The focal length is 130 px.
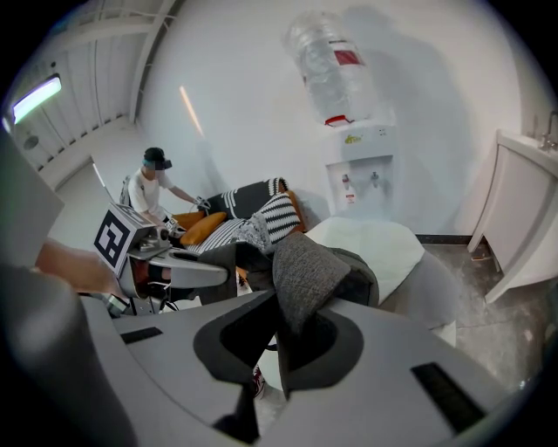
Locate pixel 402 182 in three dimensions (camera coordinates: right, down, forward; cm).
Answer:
(43.6, -15.2, 36.6)

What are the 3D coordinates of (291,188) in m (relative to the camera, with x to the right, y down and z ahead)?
(0.074, -0.281, 0.982)

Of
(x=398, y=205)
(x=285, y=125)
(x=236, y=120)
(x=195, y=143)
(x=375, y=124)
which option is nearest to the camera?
(x=375, y=124)

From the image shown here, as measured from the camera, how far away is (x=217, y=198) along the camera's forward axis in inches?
57.17

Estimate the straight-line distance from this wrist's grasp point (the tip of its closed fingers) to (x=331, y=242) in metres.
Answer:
0.470

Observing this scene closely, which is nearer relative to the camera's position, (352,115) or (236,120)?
(352,115)

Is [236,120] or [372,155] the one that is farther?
[236,120]

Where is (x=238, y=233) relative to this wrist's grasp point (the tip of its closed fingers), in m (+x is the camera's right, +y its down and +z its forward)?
(-0.213, -0.009, 0.540)

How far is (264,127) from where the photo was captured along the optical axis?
75.8 centimetres

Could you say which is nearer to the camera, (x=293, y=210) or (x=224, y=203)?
(x=293, y=210)

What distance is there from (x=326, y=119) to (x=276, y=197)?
552 mm

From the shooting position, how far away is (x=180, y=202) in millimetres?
2055

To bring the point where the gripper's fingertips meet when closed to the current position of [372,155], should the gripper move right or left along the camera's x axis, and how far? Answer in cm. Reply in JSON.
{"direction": "right", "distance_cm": 31.3}

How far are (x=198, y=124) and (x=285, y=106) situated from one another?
3.025 feet

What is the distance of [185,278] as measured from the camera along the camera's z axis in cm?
13.5

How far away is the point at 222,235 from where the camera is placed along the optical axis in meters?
1.171

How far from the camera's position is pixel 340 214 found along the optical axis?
1.932 ft

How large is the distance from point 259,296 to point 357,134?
504mm

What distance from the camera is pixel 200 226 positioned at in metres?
1.257

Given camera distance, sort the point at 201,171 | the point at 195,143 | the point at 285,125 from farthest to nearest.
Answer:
the point at 201,171
the point at 195,143
the point at 285,125

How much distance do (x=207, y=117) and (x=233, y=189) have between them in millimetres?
717

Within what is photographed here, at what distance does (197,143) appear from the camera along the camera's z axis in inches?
43.64

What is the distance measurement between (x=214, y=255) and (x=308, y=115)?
82.1 cm

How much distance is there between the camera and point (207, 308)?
6.6 centimetres

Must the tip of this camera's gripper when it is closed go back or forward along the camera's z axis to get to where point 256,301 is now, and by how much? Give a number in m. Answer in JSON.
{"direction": "back", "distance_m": 0.022}

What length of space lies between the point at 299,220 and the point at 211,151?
3.542 feet

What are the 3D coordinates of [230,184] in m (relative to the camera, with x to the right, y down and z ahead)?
(-0.526, -0.413, 1.267)
